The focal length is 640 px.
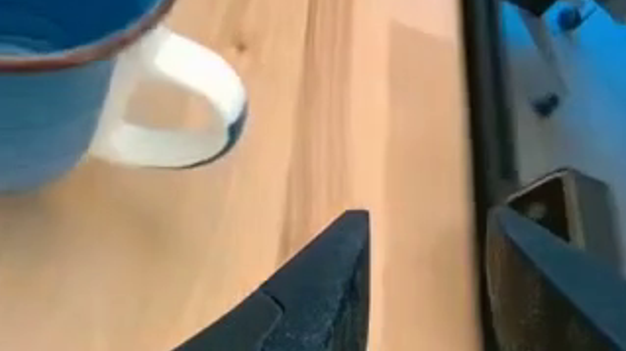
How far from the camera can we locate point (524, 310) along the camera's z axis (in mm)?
86

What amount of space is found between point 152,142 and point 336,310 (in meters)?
0.145

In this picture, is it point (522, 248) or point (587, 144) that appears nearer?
point (522, 248)

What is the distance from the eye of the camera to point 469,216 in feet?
1.005

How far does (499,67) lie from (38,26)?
0.801 ft

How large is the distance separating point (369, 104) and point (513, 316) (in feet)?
0.747

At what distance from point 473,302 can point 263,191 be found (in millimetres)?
107

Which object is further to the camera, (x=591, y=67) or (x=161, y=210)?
(x=591, y=67)

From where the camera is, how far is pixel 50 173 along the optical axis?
0.192 meters

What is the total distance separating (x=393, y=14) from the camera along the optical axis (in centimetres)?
34.7

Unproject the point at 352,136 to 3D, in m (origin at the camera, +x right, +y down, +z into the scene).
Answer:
(0.019, -0.019, 0.298)

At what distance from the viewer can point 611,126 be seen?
1739 millimetres

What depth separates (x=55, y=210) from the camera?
9.11 inches

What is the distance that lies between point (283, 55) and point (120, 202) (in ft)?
0.349

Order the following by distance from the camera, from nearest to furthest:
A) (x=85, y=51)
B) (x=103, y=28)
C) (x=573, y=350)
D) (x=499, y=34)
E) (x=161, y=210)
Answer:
1. (x=573, y=350)
2. (x=85, y=51)
3. (x=103, y=28)
4. (x=161, y=210)
5. (x=499, y=34)

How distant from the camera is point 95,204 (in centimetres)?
23.7

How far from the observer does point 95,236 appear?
23.3cm

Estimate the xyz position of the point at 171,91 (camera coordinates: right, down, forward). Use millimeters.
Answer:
(-59, -36, 270)

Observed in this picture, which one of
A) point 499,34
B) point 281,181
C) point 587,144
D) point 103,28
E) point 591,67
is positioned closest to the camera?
point 103,28

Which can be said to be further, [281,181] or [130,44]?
[281,181]

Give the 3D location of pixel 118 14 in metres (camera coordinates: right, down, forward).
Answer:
(-0.059, -0.049, 0.196)

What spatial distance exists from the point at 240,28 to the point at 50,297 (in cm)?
14.5

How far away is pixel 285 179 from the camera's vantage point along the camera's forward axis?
0.273 meters
